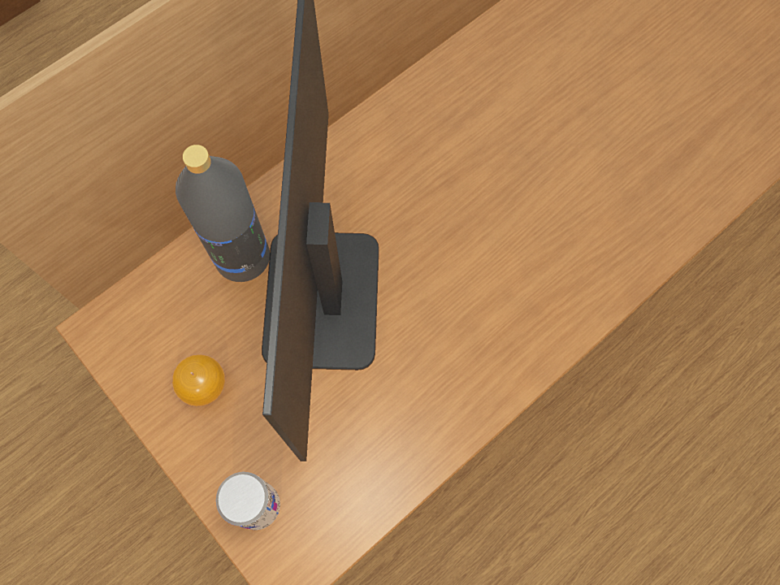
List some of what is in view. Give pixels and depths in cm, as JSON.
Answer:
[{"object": "monitor", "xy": [312, 262], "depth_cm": 96.2}]

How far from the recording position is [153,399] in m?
1.129

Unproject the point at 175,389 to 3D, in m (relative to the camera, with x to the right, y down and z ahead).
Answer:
(-0.301, 0.137, 1.083)

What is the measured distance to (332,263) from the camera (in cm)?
99.1

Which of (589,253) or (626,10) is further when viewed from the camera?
(626,10)

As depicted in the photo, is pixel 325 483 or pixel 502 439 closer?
pixel 325 483

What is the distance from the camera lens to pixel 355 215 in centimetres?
123.1

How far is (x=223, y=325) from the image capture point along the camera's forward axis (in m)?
1.168

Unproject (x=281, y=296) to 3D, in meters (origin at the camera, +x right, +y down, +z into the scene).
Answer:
(-0.103, 0.004, 0.732)

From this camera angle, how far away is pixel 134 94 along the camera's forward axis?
1.338m

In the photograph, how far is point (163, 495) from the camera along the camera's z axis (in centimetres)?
182.2

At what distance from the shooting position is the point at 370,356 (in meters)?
1.142

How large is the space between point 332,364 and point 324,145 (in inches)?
12.59

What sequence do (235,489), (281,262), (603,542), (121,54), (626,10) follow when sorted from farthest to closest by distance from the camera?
(603,542)
(626,10)
(121,54)
(235,489)
(281,262)

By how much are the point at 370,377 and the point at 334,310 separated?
112 millimetres

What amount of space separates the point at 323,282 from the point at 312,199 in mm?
119

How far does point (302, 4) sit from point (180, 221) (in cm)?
100.8

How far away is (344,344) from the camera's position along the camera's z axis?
3.768 ft
